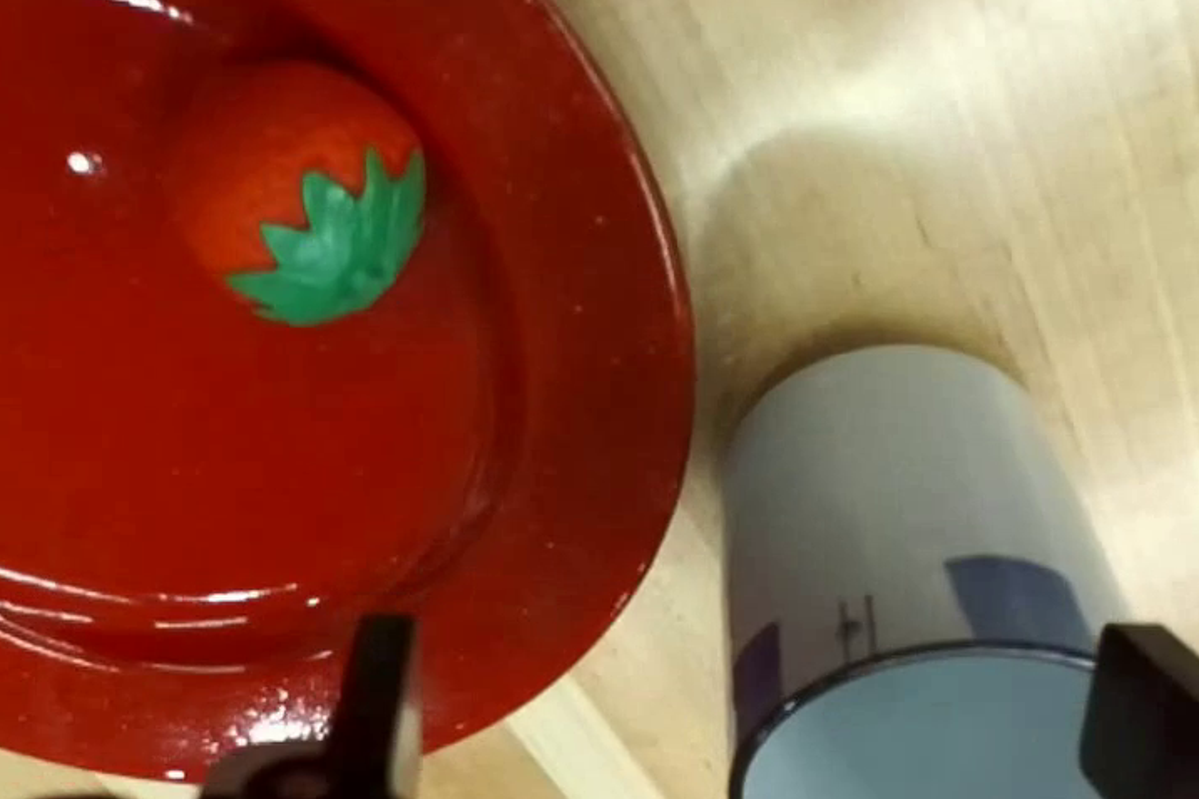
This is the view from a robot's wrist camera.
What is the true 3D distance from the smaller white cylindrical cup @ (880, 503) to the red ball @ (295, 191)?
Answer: 11.2 cm
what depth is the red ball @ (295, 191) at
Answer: 20.4 cm
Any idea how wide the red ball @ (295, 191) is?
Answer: 4.4 cm
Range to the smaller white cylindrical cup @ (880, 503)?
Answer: 21.0 cm
